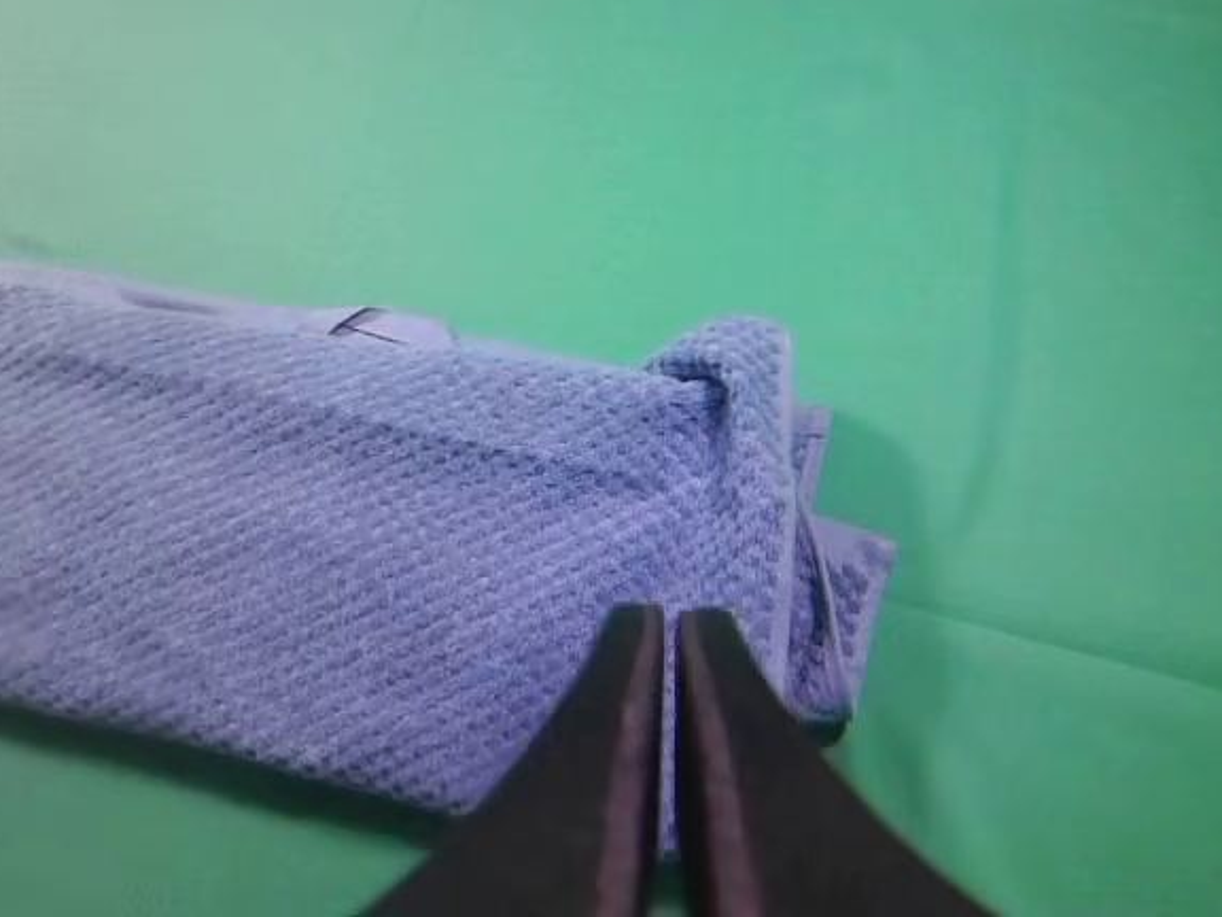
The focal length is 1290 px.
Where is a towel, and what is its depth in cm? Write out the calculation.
Position in the image: (321, 544)
Edge pixels: (411, 802), (445, 325)
Size in pixels = sqrt((445 - 411)^2 + (802 - 325)^2) = 478 px
Real size ≈ 19.3 cm
Depth = focal length * real size / size in pixels = 1290 * 19.3 / 478 = 52.1 cm
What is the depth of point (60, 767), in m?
0.490
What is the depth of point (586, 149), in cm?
58.8
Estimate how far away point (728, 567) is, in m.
0.455
